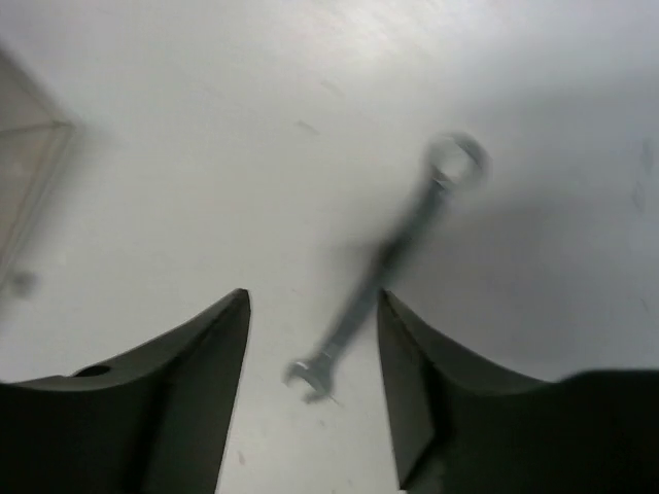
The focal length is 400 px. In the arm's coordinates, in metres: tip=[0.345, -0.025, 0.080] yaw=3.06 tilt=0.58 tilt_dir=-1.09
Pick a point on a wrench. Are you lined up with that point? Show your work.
Wrench: pixel (456, 159)
Going straight down, the gripper lands at: (362, 235)
Offset right in the picture ≈ 0.042 m
Offset up in the picture ≈ 0.043 m
Picture right, in the arm's axes = (cos(yaw), sin(yaw)) = (cos(3.06), sin(3.06)) = (-0.997, 0.082)
Picture up, in the arm's axes = (-sin(yaw), cos(yaw)) = (-0.082, -0.997)
Move = offset right × picture right + offset up × picture up = 0.042 × (-0.997, 0.082) + 0.043 × (-0.082, -0.997) = (-0.045, -0.039) m
Target = tip + move = (0.345, -0.025) + (-0.045, -0.039) = (0.300, -0.064) m
Distance to move = √((-0.045)² + (-0.039)²) = 0.060 m
Lined up (within 0.02 m)? 0.060 ≥ 0.02, so no
